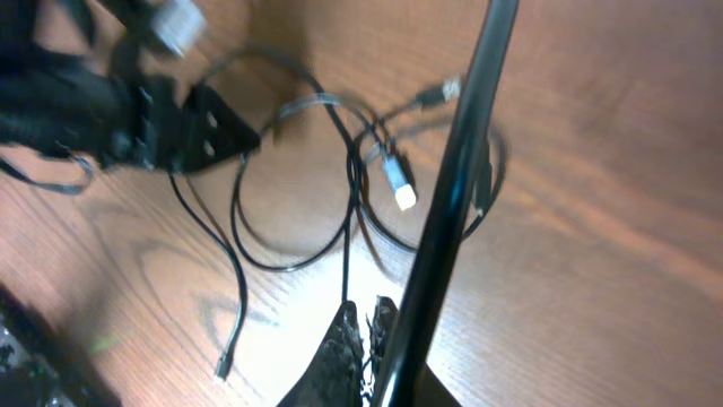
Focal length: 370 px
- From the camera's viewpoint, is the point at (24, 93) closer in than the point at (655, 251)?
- Yes.
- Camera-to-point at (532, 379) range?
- Approximately 10.0 inches.
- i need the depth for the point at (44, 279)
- Approximately 18.0 inches.
